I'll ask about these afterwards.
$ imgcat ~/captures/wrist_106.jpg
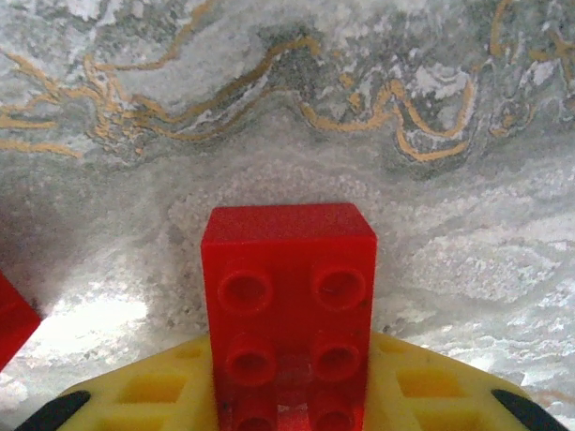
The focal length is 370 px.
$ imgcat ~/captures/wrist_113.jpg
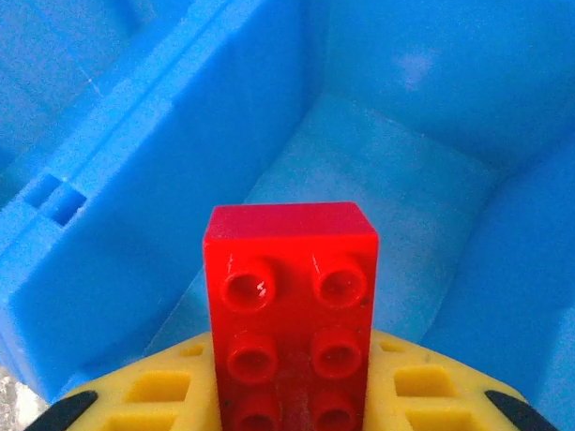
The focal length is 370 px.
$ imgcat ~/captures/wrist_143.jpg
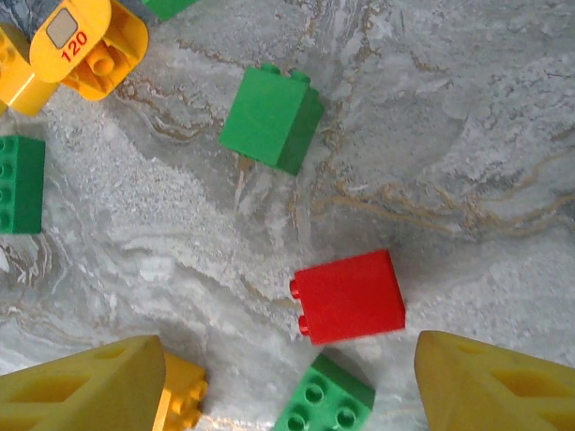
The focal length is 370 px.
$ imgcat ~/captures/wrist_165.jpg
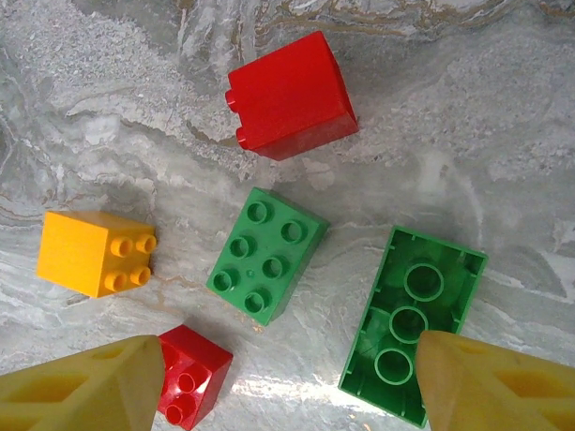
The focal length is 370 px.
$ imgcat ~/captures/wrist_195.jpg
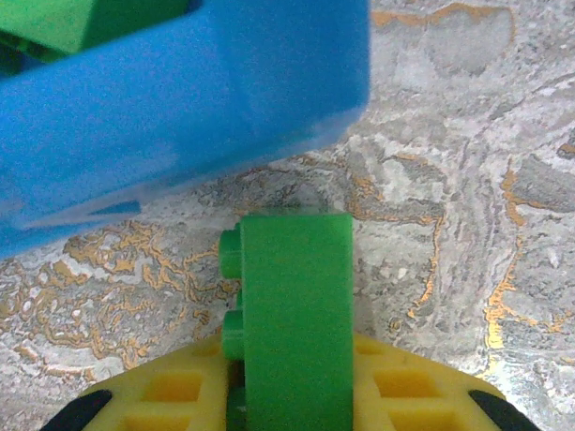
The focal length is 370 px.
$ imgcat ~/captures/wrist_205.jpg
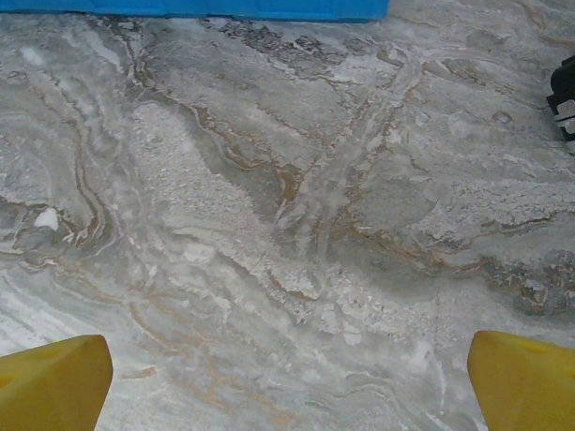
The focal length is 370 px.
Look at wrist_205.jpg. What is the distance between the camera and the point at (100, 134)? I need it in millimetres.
319mm
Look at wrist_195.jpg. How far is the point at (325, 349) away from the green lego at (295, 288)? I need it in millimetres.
12mm
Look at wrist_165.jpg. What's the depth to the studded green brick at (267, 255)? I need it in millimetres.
147mm
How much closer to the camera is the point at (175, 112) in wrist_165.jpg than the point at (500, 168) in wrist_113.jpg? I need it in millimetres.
34mm
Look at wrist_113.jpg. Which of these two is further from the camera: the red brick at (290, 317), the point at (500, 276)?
The point at (500, 276)
